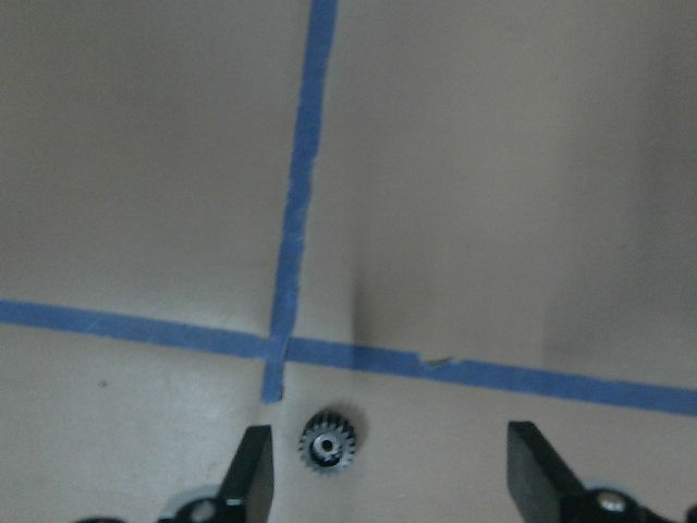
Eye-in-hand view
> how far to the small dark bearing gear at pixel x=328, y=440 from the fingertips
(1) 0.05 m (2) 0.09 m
1
